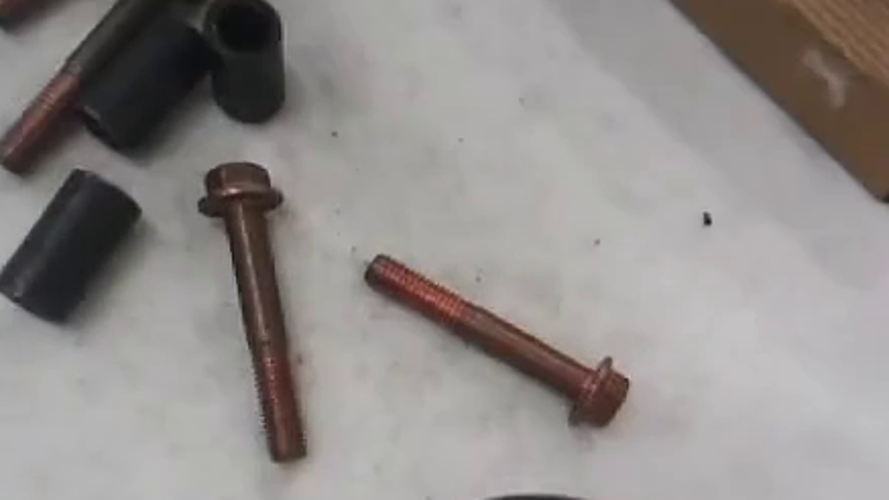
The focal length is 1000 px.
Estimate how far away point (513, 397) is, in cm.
26.4
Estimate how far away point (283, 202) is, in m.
0.260
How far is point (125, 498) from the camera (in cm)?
23.7
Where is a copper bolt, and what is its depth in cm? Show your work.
Location: (597, 389)
Edge pixels: (404, 265), (620, 410)
Apparent span = √((620 - 404)² + (410 - 265)²) = 260 px
True span ≈ 6.7 cm
Depth = focal length × true span / apparent span = 1000 × 6.7 / 260 = 25.8 cm
